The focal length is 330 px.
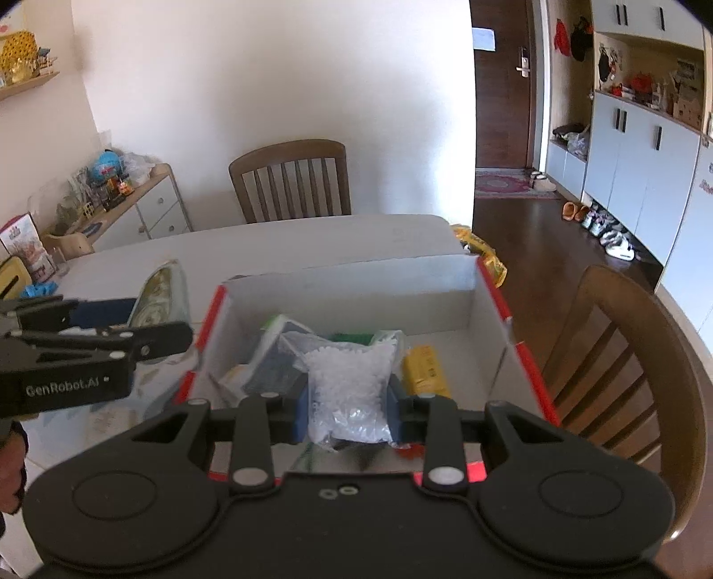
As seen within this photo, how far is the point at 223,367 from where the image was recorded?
30.4 centimetres

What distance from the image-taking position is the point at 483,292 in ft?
0.99

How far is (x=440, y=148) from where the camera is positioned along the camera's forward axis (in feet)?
3.79

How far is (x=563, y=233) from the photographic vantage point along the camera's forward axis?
1841mm

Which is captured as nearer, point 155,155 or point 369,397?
point 369,397

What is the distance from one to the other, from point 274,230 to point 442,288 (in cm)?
40.2

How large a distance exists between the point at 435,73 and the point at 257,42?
65.1 centimetres

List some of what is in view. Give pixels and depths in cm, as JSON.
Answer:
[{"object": "yellow block", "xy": [426, 370], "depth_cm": 28.6}]

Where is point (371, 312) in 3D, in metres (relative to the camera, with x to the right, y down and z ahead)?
(0.024, 0.008, 0.364)

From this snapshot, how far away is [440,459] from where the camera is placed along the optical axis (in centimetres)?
6.3

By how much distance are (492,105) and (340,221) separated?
2.52 metres

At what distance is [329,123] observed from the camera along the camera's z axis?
1105 millimetres

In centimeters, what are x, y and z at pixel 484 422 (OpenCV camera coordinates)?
(3.8, 3.3, 8.5)

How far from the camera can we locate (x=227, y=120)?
3.545 feet

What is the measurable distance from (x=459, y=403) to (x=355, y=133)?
1111mm

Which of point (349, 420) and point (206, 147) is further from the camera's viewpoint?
point (206, 147)

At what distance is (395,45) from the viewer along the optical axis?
35.14 inches
